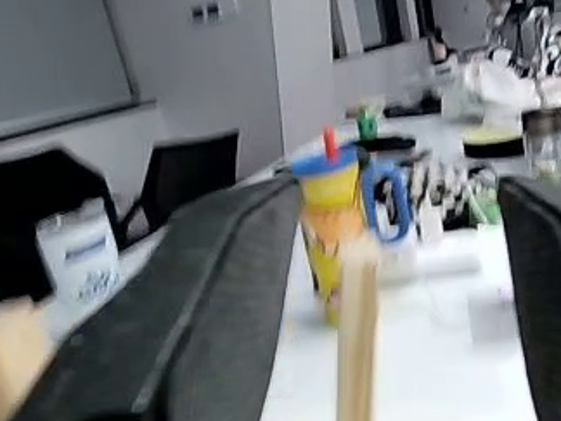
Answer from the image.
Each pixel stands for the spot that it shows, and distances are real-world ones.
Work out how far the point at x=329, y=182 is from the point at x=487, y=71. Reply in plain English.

The distance of the point at x=329, y=182 from the point at x=487, y=71 is about 119.9 cm.

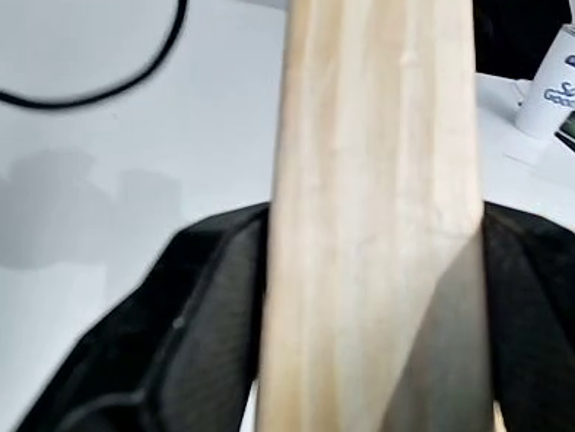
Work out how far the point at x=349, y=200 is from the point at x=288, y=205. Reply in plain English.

The distance of the point at x=349, y=200 from the point at x=288, y=205 is about 1.1 cm.

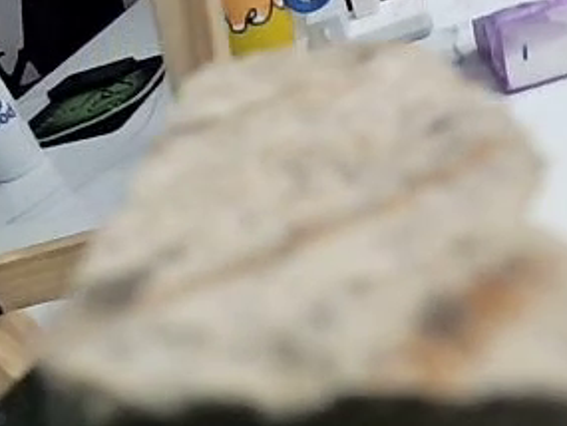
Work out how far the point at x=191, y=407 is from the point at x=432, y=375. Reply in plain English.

The distance of the point at x=191, y=407 from the point at x=432, y=375 is about 1.8 cm.

